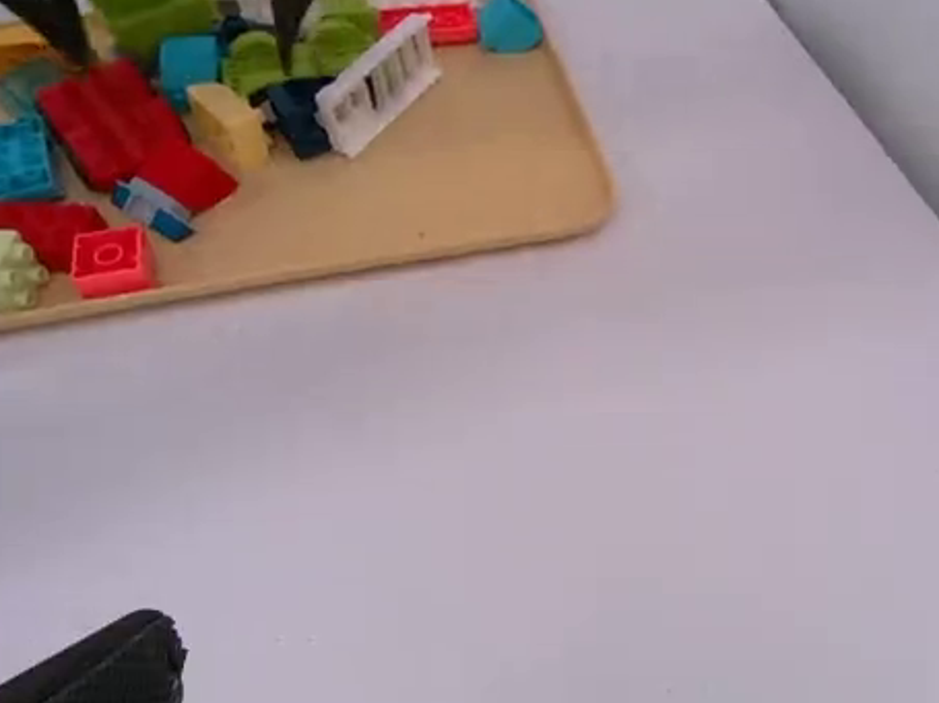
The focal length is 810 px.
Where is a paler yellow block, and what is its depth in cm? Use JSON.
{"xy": [225, 120], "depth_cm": 44.5}
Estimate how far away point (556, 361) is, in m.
0.401
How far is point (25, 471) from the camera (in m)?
0.354
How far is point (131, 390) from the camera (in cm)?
38.0
